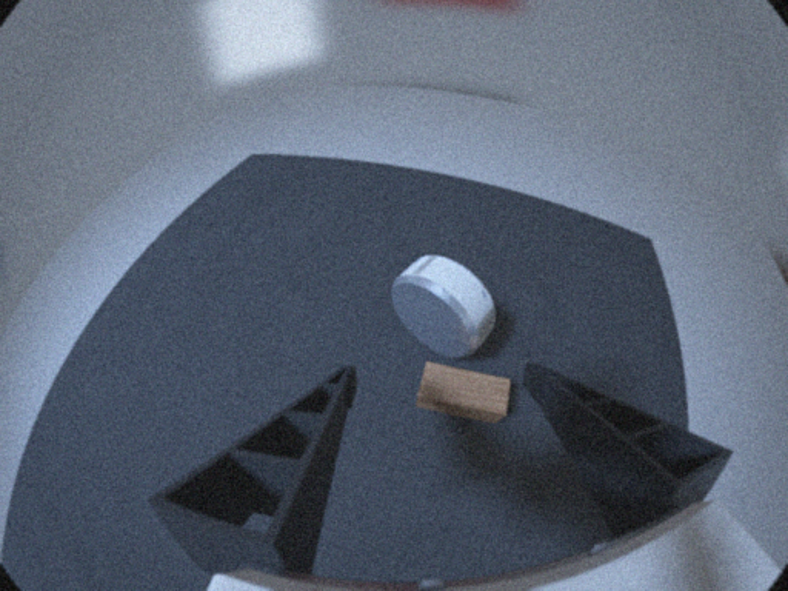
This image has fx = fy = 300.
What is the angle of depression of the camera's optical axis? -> 53°
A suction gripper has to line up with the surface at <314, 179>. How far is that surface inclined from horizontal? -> 0°
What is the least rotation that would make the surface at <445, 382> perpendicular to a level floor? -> 90°
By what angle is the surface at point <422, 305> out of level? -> 90°
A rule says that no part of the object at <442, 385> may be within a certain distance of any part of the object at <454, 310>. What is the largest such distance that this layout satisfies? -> 12mm
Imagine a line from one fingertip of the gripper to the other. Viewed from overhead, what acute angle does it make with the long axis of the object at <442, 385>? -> 15°
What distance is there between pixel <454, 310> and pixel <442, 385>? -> 59mm
